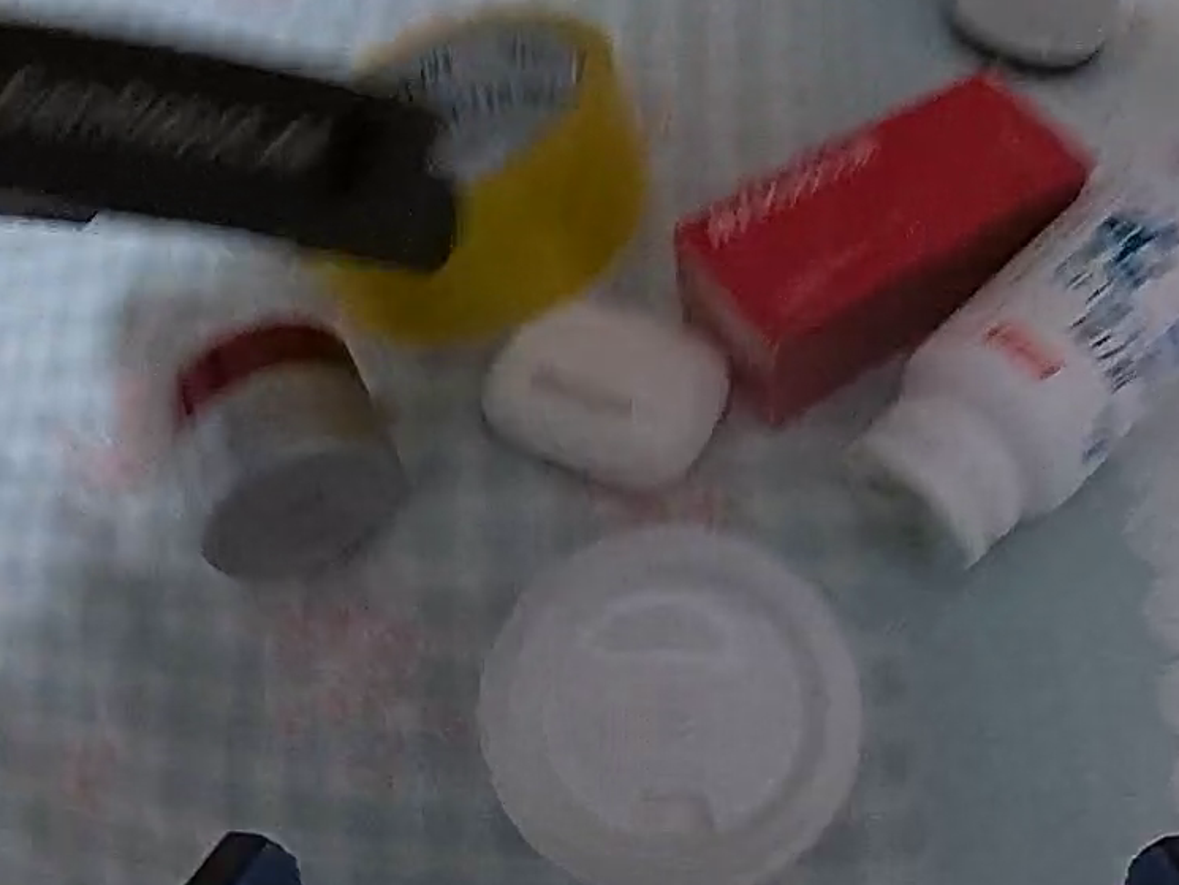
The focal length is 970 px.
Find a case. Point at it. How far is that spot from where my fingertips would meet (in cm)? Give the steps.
Where the fingertips would meet: at (712, 838), depth ≈ 12.9 cm
Case: at (605, 399), depth ≈ 22.2 cm
Forward = object depth − fingertip depth = 22.2 − 12.9 = 9.3 cm
Right of the fingertips ≈ -2.4 cm
Down from the fingertips ≈ -7.6 cm
Straight-line distance = √(forward² + right² + down²) = √(9.3² + (-2.4)² + (-7.6)²) = 12.2 cm
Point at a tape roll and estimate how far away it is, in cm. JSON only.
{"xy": [534, 186], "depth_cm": 21.1}
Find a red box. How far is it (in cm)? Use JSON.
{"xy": [874, 241], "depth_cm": 20.6}
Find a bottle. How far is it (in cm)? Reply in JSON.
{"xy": [1040, 383], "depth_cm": 18.9}
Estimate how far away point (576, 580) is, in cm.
17.6
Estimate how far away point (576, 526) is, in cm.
22.9
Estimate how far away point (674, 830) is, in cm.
16.2
